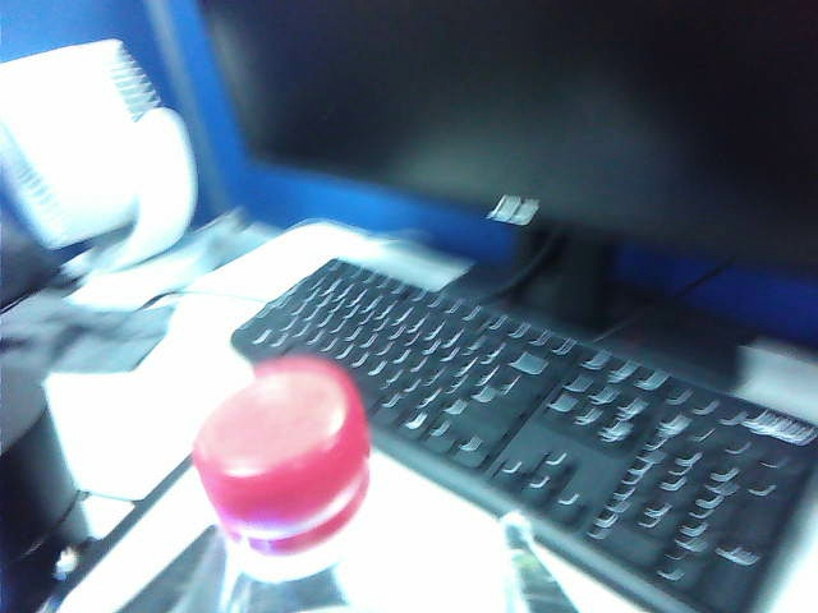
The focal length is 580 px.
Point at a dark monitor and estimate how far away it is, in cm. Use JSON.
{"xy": [655, 121], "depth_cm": 29.0}
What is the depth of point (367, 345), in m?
0.475
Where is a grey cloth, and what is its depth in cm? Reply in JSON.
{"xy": [55, 335], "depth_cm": 54.3}
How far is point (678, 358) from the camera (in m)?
0.433
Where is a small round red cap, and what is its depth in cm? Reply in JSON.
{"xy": [283, 450], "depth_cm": 9.6}
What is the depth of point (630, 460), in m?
0.340
